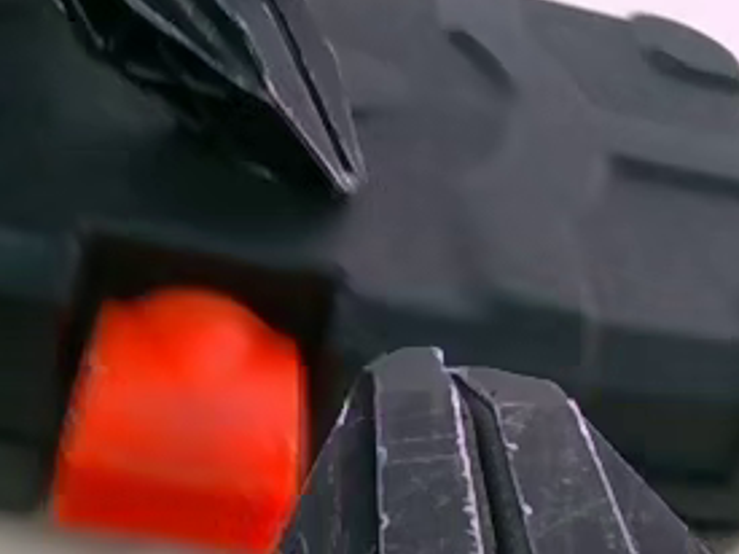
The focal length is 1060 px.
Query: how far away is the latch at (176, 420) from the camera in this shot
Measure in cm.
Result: It's roughly 13.5 cm from the lens.
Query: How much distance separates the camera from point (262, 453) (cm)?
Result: Close to 13.5 cm.
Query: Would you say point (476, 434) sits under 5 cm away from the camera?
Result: nope
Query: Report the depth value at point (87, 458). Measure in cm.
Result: It's roughly 13.1 cm from the lens.
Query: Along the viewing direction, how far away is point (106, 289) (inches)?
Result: The camera is 5.9 in from point (106, 289).
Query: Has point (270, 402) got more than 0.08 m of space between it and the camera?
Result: yep
